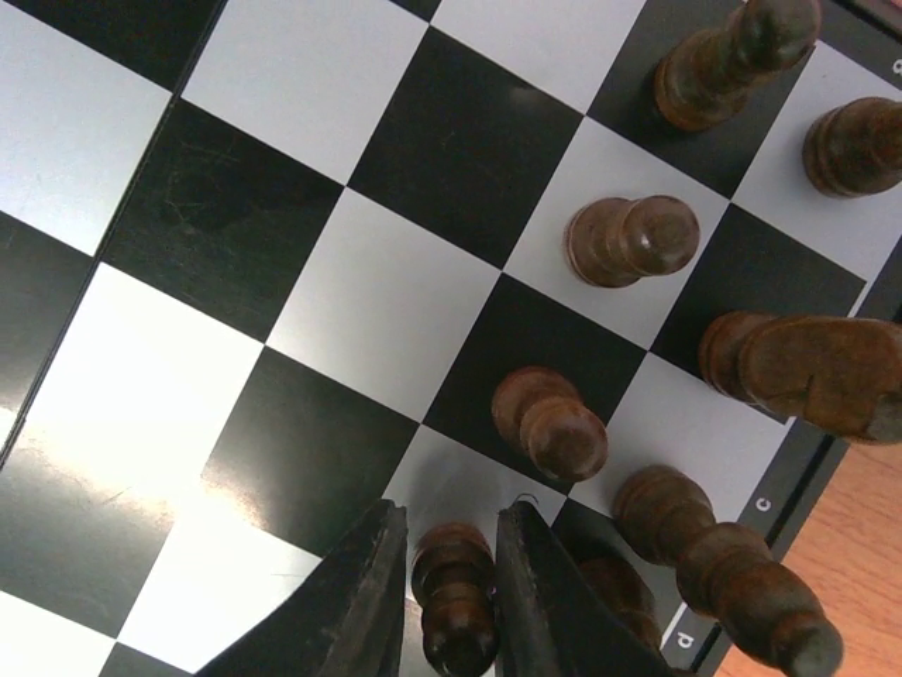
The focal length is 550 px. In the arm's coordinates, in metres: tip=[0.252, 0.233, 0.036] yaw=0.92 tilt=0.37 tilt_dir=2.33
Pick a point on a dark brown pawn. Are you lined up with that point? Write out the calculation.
Dark brown pawn: at (622, 240)
Going straight down, the gripper lands at: (457, 533)
Offset right in the picture ≈ 0.022 m
Offset up in the picture ≈ 0.050 m
Picture right, in the arm's axes = (cos(yaw), sin(yaw)) = (cos(0.92), sin(0.92)) = (0.606, 0.796)
Picture up, in the arm's axes = (-sin(yaw), cos(yaw)) = (-0.796, 0.606)
Move = offset right · picture right + offset up · picture up = 0.022 · (0.606, 0.796) + 0.050 · (-0.796, 0.606) = (-0.026, 0.048) m
Goal = tip + move = (0.252, 0.233) + (-0.026, 0.048) = (0.226, 0.281) m
Distance to move = √((-0.026)² + 0.048²) = 0.055 m
Lined up (within 0.02 m)? 0.055 ≥ 0.02, so no
